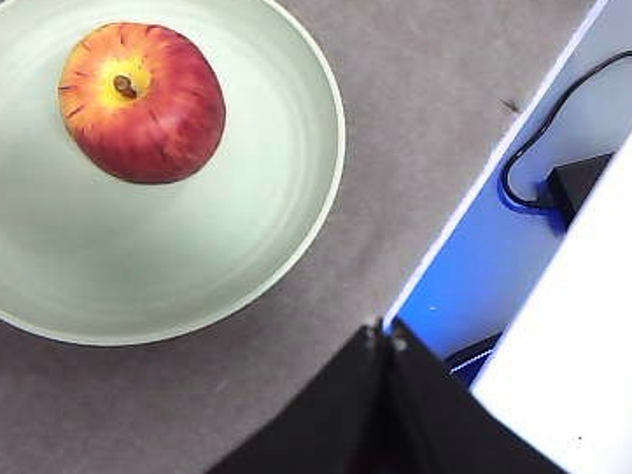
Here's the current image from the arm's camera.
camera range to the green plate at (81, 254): 376 mm
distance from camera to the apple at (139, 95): 358 mm
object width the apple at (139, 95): 73 mm
